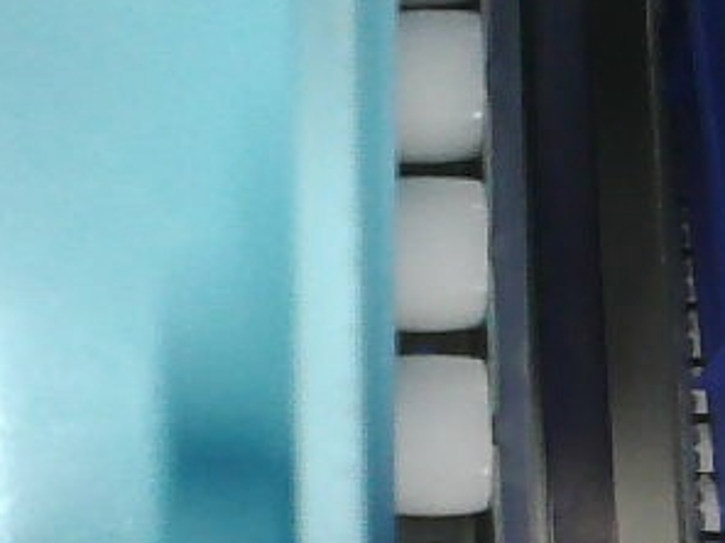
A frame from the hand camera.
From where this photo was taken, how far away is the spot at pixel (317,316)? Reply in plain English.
4.1 inches, roughly.

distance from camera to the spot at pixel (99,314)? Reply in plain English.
Depth: 8.3 inches.

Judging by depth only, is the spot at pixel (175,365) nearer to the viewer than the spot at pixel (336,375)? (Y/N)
N

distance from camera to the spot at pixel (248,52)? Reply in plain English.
8.4 inches from the camera.

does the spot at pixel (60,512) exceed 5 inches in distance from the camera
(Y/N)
Y

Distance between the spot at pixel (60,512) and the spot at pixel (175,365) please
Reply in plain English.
1.3 inches

